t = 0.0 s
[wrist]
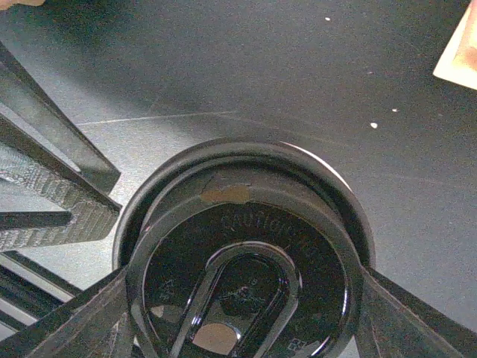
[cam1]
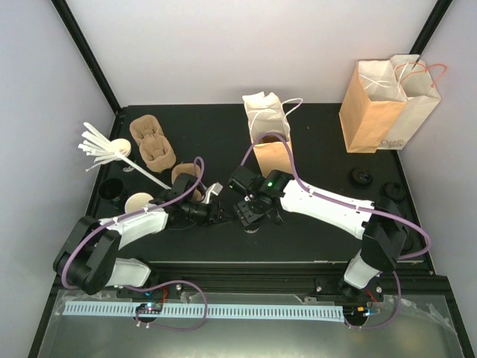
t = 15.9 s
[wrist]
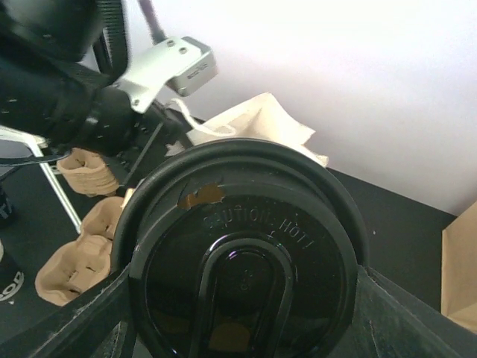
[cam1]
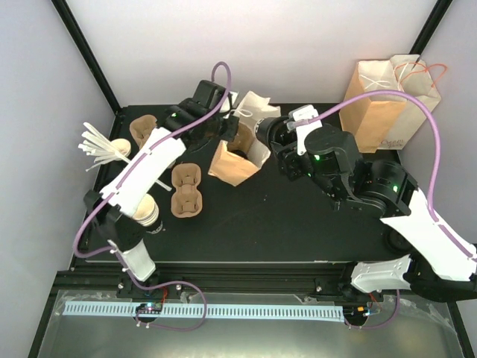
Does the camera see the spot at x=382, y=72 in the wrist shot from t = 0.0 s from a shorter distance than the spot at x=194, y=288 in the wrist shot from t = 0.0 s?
No
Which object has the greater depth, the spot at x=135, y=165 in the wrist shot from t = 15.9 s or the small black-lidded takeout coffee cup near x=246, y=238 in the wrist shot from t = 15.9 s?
The spot at x=135, y=165 in the wrist shot from t = 15.9 s
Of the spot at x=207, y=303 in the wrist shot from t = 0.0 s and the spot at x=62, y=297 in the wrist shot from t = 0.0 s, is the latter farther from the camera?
Yes
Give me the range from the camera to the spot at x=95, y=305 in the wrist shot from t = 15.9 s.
0.064 m
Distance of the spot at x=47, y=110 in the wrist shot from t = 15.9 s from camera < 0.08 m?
No
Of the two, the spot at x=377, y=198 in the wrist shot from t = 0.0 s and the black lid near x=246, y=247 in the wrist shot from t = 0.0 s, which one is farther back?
The spot at x=377, y=198 in the wrist shot from t = 0.0 s
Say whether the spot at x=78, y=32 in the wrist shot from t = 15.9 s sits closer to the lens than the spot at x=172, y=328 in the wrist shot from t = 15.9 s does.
No
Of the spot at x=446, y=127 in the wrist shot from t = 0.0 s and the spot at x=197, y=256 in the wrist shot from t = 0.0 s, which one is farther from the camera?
The spot at x=446, y=127 in the wrist shot from t = 0.0 s
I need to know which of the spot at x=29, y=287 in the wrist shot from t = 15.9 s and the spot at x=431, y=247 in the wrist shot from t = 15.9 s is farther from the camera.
The spot at x=431, y=247 in the wrist shot from t = 15.9 s
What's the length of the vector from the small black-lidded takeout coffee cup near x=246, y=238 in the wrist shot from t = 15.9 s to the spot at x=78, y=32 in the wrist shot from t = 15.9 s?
0.158 m
